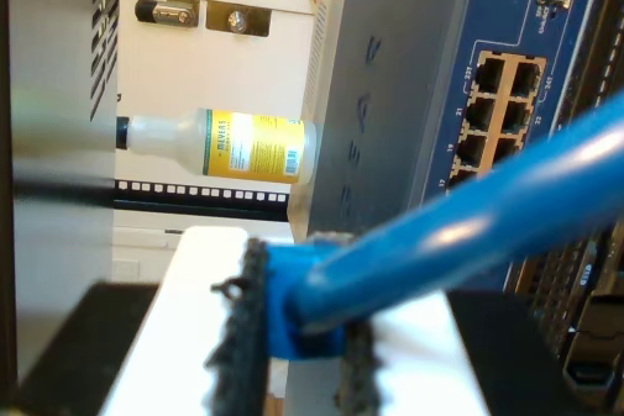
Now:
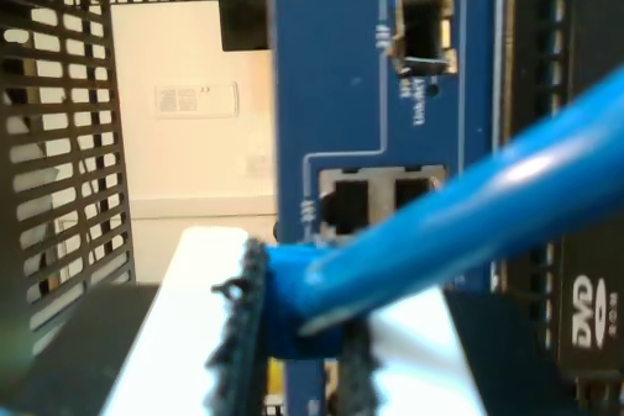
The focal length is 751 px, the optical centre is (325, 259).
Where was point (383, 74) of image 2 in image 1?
[530, 1]
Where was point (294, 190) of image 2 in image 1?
[464, 59]
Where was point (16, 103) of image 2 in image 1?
out of view
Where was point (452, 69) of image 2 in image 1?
[566, 5]
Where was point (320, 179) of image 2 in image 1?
[479, 55]
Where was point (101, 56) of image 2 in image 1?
out of view
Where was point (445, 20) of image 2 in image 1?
out of view
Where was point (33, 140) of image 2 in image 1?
out of view
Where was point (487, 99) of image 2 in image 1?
[578, 25]
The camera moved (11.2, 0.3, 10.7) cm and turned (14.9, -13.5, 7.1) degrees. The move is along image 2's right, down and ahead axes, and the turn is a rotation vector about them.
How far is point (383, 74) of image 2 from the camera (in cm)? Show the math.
In image 1: (530, 1)
Lens distortion: small
Corrected for the turn = (530, 1) rotated by (-14.9, 13.5, -7.1) degrees = (694, 158)
Shift in x = 694 - 383 = 311 px
Pixels from centre = 694 - 325 = 369 px
Depth = (focal length × move right - pixels from centre × move ahead) / shift = (751 × 11.2 - 369 × 10.7) / 311 = (8411.2 - 3948.3) / 311 = 4462.9 / 311 = 14.4 cm
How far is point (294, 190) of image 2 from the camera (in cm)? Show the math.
In image 1: (464, 59)
Lens distortion: small
Corrected for the turn = (464, 59) rotated by (-14.9, 13.5, -7.1) degrees = (635, 225)
Shift in x = 635 - 294 = 341 px
Pixels from centre = 635 - 325 = 310 px
Depth = (focal length × move right - pixels from centre × move ahead) / shift = (751 × 11.2 - 310 × 10.7) / 341 = (8411.2 - 3317) / 341 = 5094.2 / 341 = 14.9 cm
